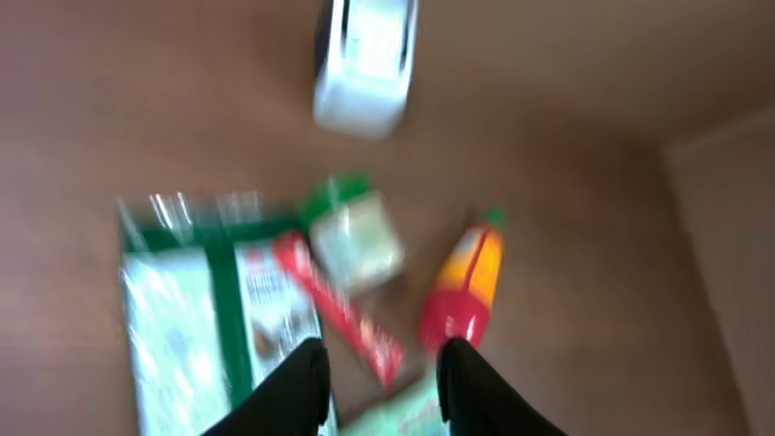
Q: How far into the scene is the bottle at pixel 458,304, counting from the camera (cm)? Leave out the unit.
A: 34.3
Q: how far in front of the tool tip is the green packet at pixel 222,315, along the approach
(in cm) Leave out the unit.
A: 15.1
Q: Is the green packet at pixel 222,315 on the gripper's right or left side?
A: left
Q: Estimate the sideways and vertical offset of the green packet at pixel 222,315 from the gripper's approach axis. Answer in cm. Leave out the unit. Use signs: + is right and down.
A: [-11.9, 11.4]
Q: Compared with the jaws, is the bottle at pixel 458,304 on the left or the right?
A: right
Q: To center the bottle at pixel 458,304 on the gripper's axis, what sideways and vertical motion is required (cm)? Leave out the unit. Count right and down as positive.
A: [6.1, 14.6]
